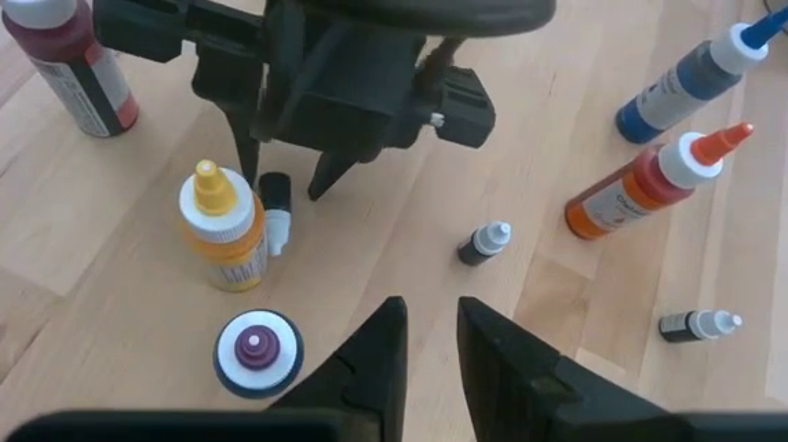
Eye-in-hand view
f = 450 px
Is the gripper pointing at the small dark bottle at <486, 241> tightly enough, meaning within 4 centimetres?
no
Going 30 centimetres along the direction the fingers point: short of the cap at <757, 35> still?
no
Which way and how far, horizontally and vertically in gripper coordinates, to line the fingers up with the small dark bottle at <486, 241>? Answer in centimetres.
5.1 centimetres right and 3.3 centimetres down
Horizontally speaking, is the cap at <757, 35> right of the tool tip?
yes
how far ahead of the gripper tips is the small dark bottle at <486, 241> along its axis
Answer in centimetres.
approx. 14.7 centimetres
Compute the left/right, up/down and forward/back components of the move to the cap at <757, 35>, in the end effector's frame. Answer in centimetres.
21.3 centimetres right, 8.0 centimetres up and 19.5 centimetres forward
